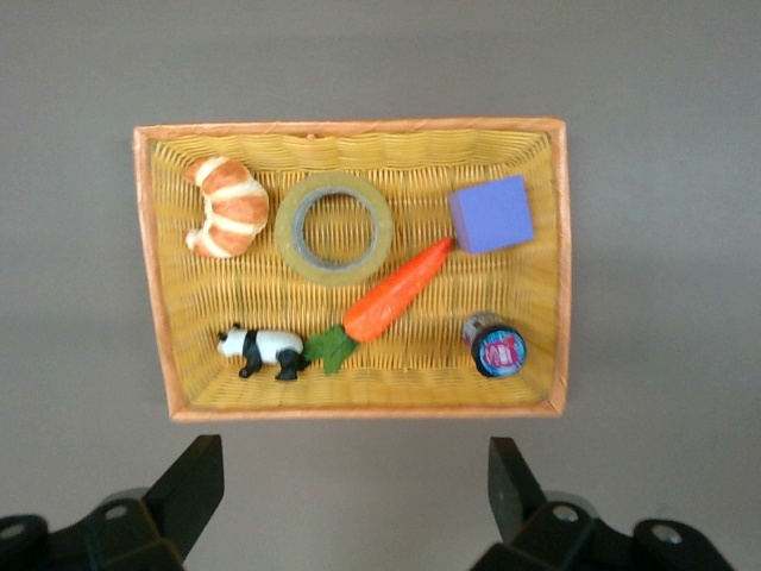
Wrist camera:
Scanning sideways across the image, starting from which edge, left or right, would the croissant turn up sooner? left
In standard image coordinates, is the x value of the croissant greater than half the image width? no
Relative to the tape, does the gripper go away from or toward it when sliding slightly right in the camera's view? away from
